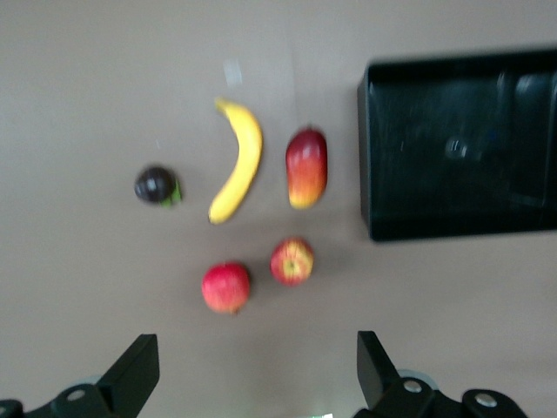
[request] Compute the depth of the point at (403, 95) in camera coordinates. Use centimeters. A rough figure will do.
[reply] ~51 cm
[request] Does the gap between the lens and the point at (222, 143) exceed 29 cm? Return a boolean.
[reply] true
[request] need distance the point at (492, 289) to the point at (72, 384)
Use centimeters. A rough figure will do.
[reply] ~80 cm
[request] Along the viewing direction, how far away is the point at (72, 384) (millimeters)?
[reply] ~644 mm
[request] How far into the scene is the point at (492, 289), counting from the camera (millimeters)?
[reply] ~579 mm
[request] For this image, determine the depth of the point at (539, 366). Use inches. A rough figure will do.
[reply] ~24 in
